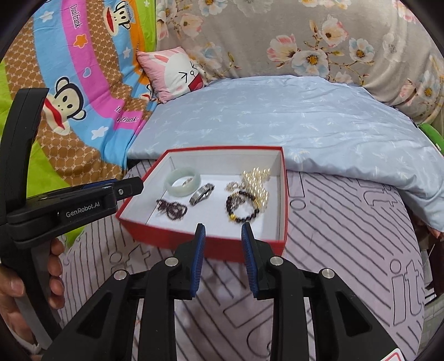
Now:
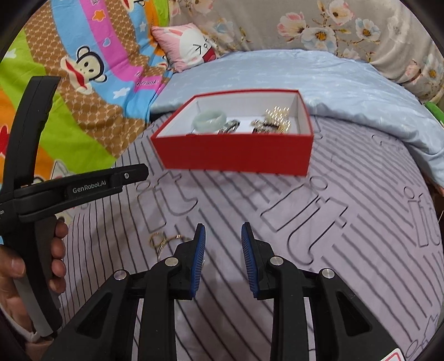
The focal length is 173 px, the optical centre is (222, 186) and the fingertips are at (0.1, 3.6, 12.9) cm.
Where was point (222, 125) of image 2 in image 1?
[195, 190]
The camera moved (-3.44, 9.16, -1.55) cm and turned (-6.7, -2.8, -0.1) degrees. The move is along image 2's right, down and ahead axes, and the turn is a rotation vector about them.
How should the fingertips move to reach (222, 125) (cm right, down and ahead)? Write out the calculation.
Match in image 1: (195, 190)
Lens distortion: small
Without the rotation = (195, 190) rotated by (6.7, 2.8, 0.1) degrees = (204, 170)
Disparity in y = 170 - 125 = 45 px
Pixels from centre = 170 - 186 = -16 px
Depth = (focal length × move down - pixels from centre × move ahead) / disparity = (173 × 9.16 - (-16) × (-1.55)) / 45 = (1584.68 - 24.8) / 45 = 1559.88 / 45 = 34.7 cm
Right of the camera ≈ 0.0 cm
Down from the camera ≈ -12.9 cm
From the fingertips = (right, down, depth) - fingertips = (0.0, -12.9, 34.7) - (0.1, 3.6, 12.9) = (-0.1, -16.5, 21.8) cm
Between the fingers? no
